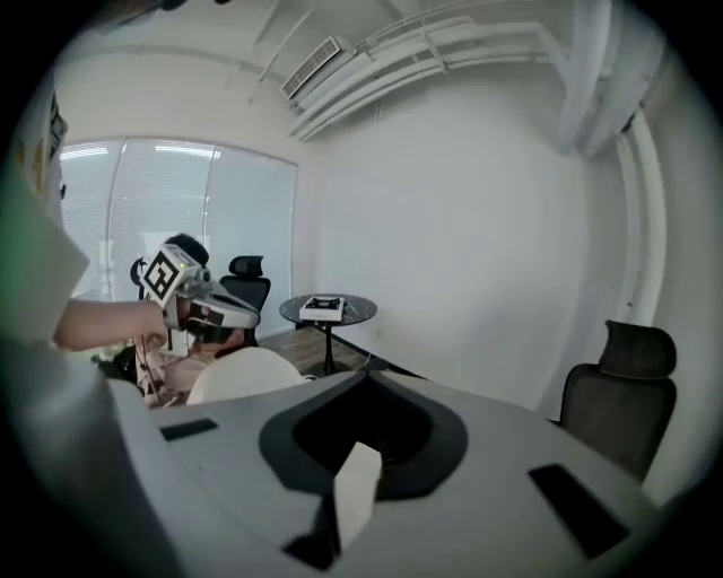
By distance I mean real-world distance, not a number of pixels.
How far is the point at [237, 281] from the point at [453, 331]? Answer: 1.765 m
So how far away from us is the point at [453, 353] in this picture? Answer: 1.287 m
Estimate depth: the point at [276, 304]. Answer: 2.172 m
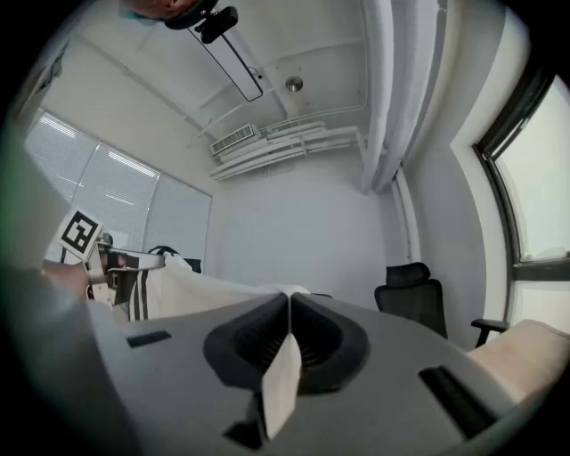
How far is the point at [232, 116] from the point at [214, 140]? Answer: 0.882 m
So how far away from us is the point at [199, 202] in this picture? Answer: 2.342 m
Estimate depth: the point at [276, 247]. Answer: 2.117 m
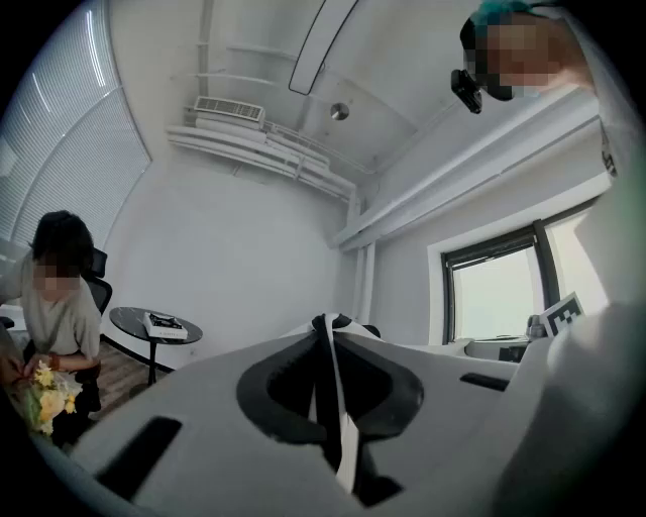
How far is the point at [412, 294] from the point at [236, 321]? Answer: 1.879 m
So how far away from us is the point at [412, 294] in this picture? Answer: 1.321 m
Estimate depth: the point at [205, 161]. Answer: 1.802 m
